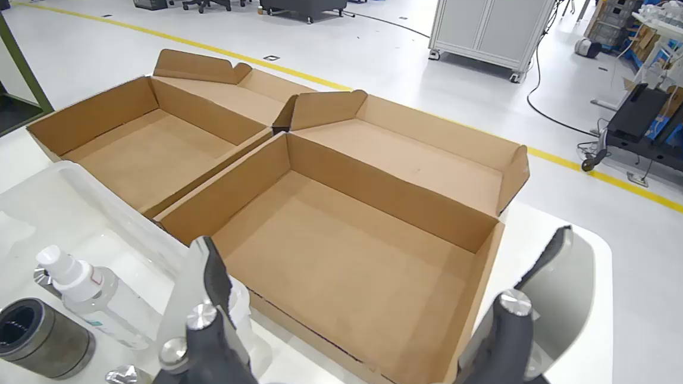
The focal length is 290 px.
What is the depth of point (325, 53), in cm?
253.2
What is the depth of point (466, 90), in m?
2.220
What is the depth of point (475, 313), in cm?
25.3
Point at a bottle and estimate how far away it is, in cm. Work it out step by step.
Position in the image: (96, 294)
Endpoints: (82, 317), (112, 272)
Size in the image = √((112 − 82)² + (317 − 272)²) = 54 px
Real size ≈ 4.1 cm
Depth = focal length × real size / size in the image = 290 × 4.1 / 54 = 22.0 cm
